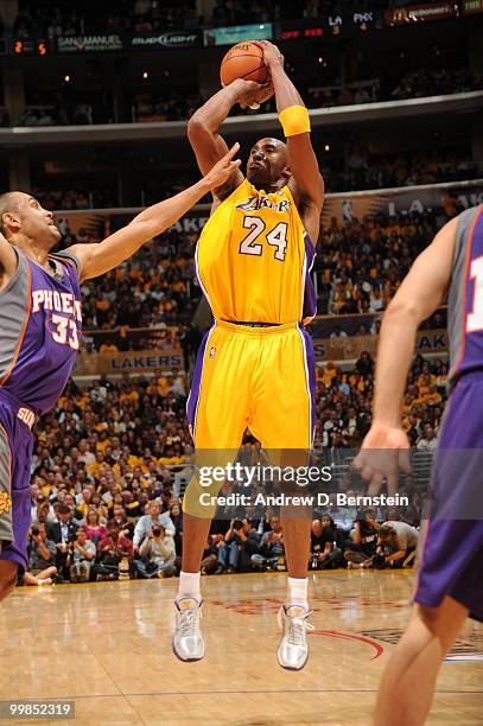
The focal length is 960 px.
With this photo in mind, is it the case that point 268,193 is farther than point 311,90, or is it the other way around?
point 311,90

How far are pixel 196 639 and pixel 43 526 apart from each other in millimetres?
9567

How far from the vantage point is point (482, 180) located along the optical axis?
25812 mm

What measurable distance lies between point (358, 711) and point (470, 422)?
2622mm

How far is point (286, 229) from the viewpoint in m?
5.57

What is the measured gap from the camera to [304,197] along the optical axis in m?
5.77

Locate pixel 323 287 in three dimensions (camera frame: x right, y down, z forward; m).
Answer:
(2.11, -1.94, 24.70)

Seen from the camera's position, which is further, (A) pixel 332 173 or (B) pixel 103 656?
(A) pixel 332 173

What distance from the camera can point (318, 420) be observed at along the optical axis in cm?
1964

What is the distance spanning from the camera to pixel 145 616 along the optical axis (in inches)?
368

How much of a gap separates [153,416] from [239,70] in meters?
15.6

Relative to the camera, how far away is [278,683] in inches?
215

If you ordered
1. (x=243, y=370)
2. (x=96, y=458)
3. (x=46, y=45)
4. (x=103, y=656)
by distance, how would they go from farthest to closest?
(x=46, y=45) > (x=96, y=458) > (x=103, y=656) > (x=243, y=370)

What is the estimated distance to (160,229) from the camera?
215 inches

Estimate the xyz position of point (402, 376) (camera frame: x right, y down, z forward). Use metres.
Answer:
(0.46, 0.04, 2.73)

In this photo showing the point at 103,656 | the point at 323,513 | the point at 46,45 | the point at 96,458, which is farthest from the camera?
the point at 46,45

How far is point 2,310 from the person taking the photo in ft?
14.8

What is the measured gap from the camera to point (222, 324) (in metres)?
5.50

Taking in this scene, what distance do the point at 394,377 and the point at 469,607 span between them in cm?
66

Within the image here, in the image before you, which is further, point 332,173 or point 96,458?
point 332,173

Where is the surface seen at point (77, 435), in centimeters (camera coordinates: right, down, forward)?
(-341, 152, 1998)

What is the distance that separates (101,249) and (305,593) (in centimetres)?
222

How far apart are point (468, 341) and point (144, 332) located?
68.7ft
